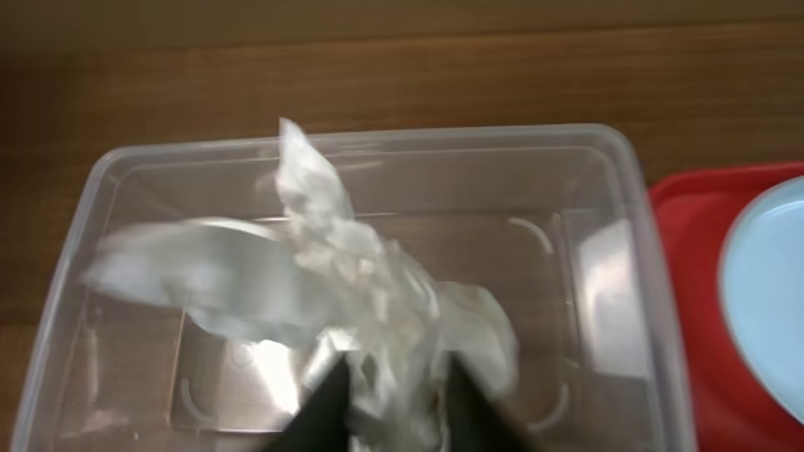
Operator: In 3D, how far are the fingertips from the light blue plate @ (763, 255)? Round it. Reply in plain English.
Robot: 0.31 m.
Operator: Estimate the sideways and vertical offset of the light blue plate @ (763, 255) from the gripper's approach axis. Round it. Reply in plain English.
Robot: Shift 0.25 m right and 0.07 m down.
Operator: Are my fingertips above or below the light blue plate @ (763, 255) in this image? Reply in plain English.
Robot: In the image, the fingertips are below the light blue plate @ (763, 255).
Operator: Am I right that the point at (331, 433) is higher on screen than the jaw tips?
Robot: No.
